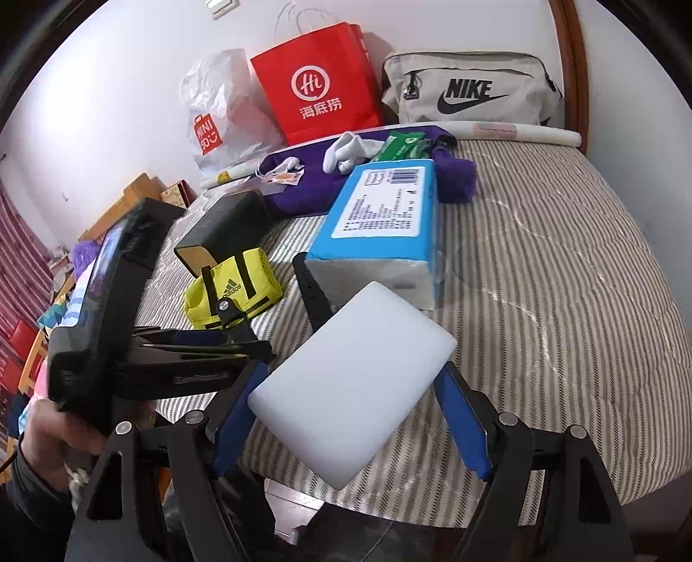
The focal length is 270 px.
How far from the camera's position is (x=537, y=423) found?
12.5 cm

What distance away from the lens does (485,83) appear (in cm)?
32.3

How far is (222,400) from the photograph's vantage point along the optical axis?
0.266 feet

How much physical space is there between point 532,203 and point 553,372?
20.9 centimetres

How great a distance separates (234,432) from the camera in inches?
2.97

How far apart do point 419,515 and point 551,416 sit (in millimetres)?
104

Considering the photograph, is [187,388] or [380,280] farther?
[380,280]

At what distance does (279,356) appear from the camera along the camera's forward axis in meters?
0.21

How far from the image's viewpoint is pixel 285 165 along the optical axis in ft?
1.52

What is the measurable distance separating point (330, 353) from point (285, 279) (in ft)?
0.60

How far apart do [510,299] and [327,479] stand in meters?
0.18

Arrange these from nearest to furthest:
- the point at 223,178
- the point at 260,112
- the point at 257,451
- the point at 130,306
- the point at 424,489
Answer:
the point at 130,306, the point at 424,489, the point at 257,451, the point at 260,112, the point at 223,178

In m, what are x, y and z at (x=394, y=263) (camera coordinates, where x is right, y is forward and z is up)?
(0.027, 0.169, 0.020)

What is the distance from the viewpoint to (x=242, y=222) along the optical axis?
11.98 inches

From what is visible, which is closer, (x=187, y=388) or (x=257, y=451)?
(x=187, y=388)

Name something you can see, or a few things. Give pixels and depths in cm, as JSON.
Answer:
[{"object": "white foam block", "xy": [359, 346], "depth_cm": 10.7}, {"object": "pouch", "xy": [234, 290], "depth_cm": 25.9}, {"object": "plastic bag", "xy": [216, 113], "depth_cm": 44.5}, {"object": "green packet", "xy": [402, 147], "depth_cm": 32.8}, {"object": "red bag", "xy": [320, 82], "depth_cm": 42.0}, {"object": "Nike bag", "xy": [472, 91], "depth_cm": 34.2}]

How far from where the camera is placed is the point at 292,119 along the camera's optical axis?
503mm

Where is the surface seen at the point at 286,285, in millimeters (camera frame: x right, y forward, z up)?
(-66, 267, 10)
